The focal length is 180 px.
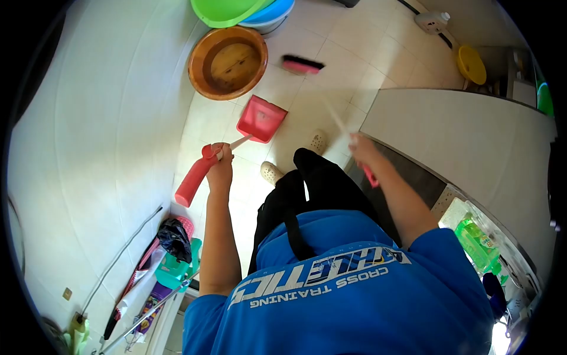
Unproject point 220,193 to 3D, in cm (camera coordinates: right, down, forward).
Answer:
(-12.7, 2.0, 33.9)

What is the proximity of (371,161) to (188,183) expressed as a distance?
0.379 meters

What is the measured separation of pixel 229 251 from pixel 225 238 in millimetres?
27

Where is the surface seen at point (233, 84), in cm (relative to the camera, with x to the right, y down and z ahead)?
(-27.9, -52.1, 82.8)

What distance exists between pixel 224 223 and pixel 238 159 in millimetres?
887

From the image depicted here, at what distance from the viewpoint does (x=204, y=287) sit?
26.5 cm

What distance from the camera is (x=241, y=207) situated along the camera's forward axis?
1245mm

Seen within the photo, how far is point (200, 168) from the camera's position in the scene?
0.866 ft

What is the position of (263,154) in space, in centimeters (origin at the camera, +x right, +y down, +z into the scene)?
(-13.9, -17.6, 111.1)

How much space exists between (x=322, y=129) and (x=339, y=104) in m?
0.184

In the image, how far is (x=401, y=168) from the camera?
2.014 ft

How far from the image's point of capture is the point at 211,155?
11.22 inches

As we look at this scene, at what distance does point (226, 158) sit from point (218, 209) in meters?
0.109

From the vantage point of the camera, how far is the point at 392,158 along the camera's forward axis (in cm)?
69.0

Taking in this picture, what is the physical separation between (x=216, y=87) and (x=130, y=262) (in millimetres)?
1189

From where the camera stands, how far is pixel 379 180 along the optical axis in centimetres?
37.1

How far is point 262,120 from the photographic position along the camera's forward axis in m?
1.007

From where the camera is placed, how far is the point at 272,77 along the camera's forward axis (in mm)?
902
